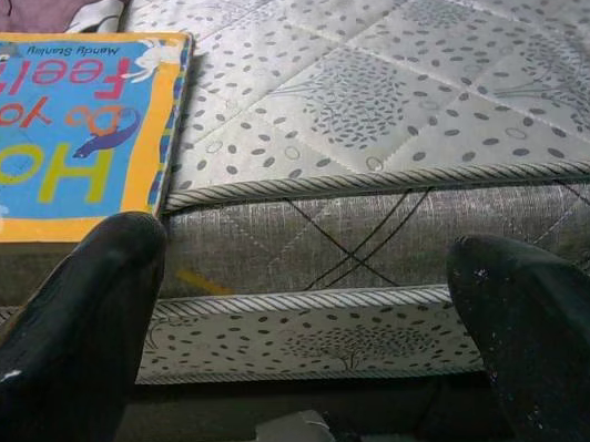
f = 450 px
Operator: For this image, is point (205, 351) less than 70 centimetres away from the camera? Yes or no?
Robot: yes
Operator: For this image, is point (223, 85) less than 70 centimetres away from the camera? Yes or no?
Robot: yes
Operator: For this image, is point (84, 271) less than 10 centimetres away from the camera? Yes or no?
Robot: yes
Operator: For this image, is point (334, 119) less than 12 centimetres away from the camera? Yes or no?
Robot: no
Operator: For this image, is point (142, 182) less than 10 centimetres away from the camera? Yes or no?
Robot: no
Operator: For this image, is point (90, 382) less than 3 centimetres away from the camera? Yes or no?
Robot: no
